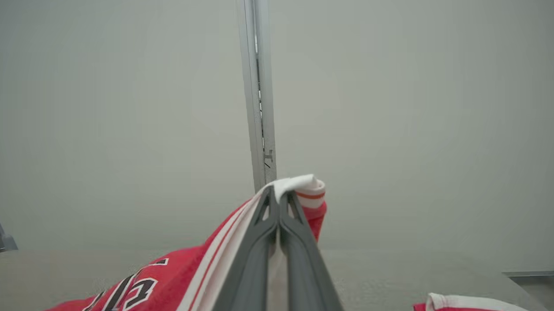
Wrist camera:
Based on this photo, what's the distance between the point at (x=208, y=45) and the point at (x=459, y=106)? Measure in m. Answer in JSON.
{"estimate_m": 0.639}
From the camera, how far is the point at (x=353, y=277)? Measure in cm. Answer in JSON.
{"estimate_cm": 34.7}
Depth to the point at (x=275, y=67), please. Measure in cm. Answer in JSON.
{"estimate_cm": 57.1}
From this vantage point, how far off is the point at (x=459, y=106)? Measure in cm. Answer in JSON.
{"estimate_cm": 52.8}
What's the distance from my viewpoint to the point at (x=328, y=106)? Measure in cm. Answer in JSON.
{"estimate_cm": 57.6}
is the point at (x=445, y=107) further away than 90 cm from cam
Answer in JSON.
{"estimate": false}
